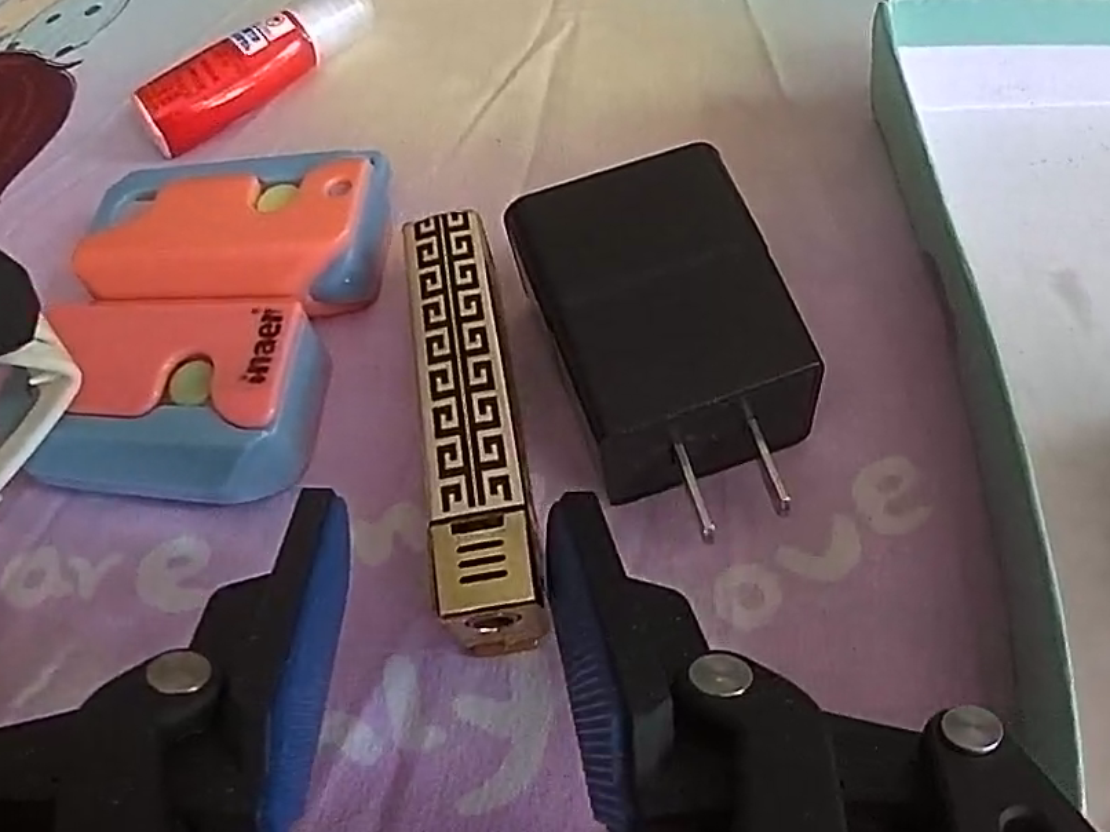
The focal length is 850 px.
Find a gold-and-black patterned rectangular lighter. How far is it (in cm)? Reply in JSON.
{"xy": [488, 597], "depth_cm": 11.8}
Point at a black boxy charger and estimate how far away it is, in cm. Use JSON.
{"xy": [656, 285], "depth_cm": 13.4}
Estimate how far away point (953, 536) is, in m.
0.12
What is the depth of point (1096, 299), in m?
0.13
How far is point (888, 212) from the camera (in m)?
0.16
